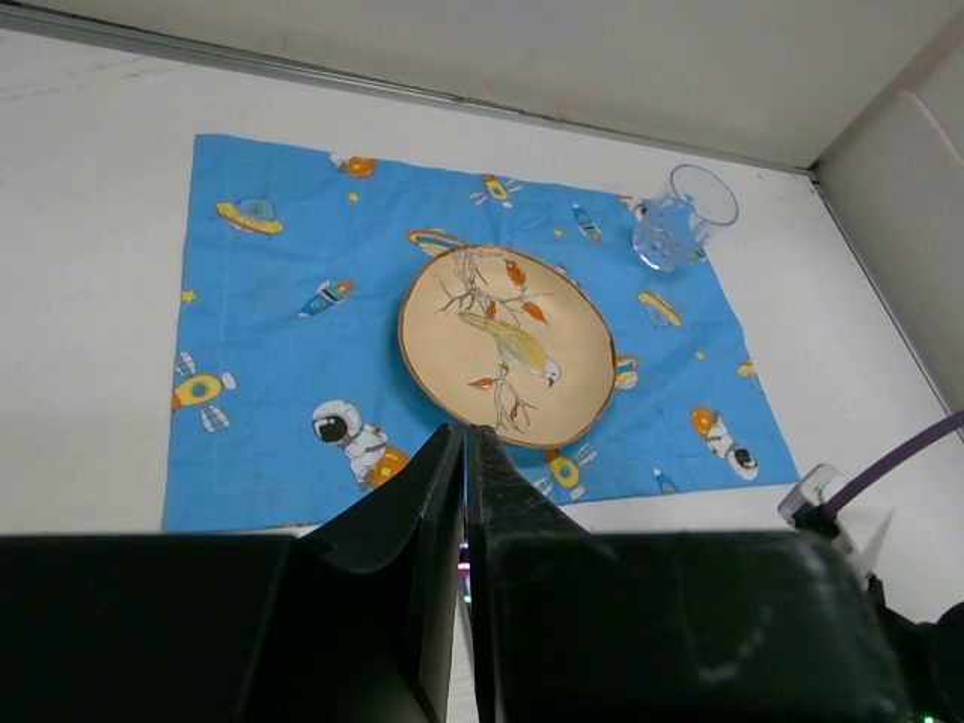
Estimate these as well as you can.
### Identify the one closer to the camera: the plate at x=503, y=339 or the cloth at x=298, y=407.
the cloth

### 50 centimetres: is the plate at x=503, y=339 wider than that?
no

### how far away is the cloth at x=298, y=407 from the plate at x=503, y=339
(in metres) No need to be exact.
0.18 metres

